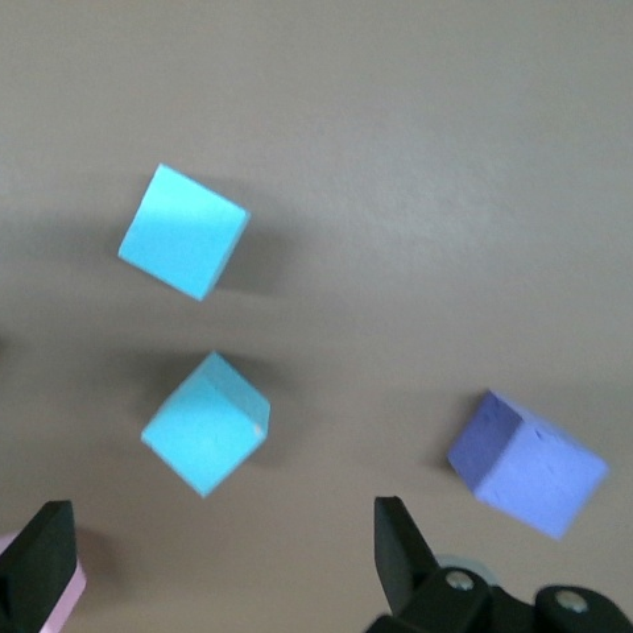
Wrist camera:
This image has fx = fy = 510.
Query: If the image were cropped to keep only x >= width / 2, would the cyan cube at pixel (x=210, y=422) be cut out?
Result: yes
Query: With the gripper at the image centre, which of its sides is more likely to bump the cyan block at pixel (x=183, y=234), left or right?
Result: left
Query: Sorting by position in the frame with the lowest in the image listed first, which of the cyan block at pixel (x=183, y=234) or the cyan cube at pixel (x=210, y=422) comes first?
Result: the cyan cube
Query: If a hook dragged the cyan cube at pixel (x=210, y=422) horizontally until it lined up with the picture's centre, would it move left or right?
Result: right
